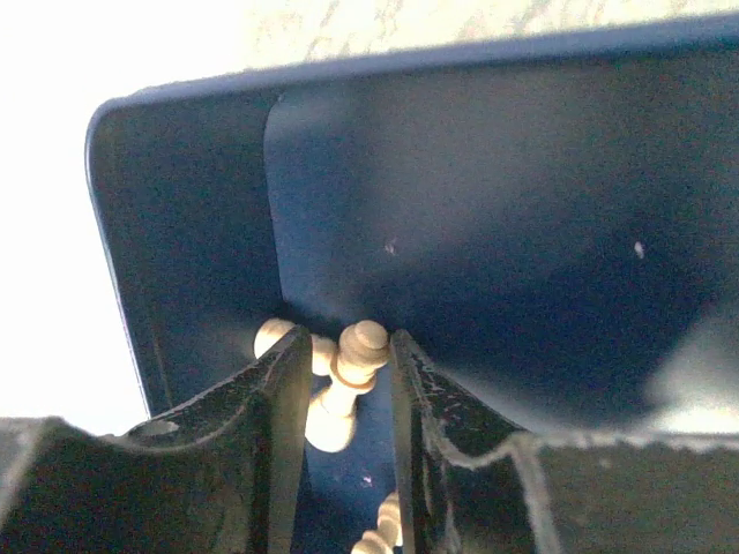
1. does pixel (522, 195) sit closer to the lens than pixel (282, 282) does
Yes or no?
yes
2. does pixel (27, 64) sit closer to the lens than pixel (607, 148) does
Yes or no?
no
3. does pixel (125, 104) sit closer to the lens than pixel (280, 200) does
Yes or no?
yes
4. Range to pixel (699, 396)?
4.1 inches
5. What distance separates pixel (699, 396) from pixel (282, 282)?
4.9 inches
